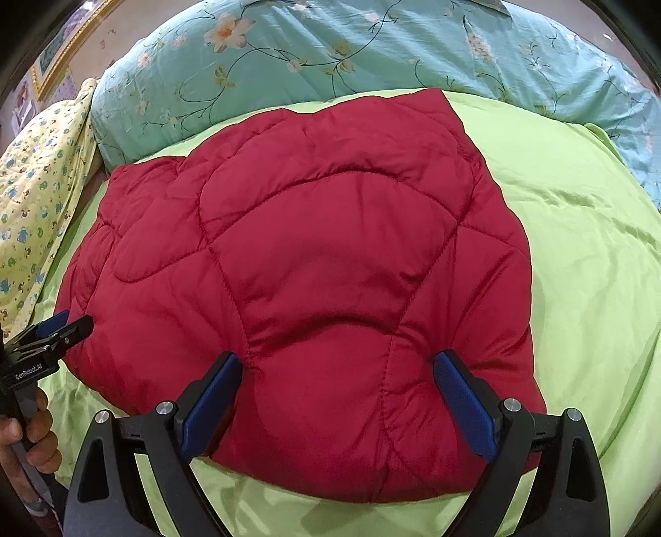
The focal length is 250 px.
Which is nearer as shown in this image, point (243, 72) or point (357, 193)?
point (357, 193)

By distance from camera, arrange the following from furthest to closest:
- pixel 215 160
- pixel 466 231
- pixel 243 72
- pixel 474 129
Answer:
pixel 243 72
pixel 474 129
pixel 215 160
pixel 466 231

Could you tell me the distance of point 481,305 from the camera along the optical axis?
0.112 m

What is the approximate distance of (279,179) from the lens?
14.2cm

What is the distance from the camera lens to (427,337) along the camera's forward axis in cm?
11.2

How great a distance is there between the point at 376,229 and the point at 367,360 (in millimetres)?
61

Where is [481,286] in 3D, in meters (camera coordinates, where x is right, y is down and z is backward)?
(0.075, 0.002, -0.115)

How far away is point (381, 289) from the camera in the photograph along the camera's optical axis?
0.115 m

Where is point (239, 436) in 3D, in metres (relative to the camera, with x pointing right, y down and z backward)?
(-0.044, 0.071, -0.096)

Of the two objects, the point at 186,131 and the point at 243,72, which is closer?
the point at 243,72

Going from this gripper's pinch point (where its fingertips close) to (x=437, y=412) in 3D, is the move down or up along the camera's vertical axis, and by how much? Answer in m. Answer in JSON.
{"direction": "down", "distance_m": 0.020}

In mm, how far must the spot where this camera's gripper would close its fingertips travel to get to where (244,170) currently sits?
131

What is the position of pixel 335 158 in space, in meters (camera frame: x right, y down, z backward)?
(0.000, -0.076, -0.142)

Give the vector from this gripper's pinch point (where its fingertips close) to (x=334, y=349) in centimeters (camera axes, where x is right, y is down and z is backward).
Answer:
(-0.1, -0.7, 2.0)

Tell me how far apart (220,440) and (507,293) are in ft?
0.532

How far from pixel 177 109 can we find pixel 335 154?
23.32 inches

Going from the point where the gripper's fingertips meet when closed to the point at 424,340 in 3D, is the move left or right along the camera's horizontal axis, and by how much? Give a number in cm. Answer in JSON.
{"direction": "right", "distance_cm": 4.1}

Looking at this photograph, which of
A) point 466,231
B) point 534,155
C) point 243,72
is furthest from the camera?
point 243,72

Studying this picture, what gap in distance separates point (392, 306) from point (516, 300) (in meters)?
0.069

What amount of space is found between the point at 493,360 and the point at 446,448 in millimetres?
46

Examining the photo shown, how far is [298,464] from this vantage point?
88 millimetres

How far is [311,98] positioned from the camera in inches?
17.49

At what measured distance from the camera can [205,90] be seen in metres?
0.399

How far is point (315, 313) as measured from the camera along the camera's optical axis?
0.113 meters

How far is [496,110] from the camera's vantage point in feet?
1.137

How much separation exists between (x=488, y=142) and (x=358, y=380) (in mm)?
380

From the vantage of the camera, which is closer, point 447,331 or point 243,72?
point 447,331
